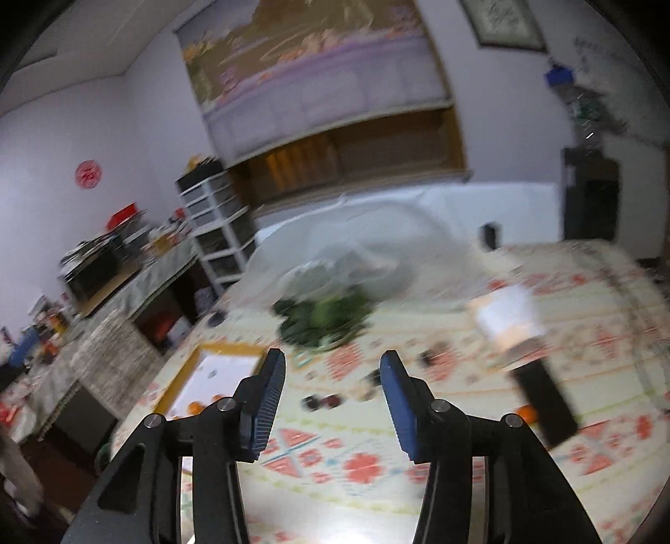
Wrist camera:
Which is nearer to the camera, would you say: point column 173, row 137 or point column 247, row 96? point column 247, row 96
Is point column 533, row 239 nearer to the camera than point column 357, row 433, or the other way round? point column 357, row 433
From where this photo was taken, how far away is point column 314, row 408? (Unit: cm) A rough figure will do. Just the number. 41
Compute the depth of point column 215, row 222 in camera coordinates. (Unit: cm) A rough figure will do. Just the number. 155
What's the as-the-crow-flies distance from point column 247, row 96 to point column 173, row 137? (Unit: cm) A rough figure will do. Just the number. 77
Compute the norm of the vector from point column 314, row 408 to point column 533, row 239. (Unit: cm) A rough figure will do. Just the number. 97
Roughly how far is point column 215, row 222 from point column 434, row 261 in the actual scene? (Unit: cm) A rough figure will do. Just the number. 149
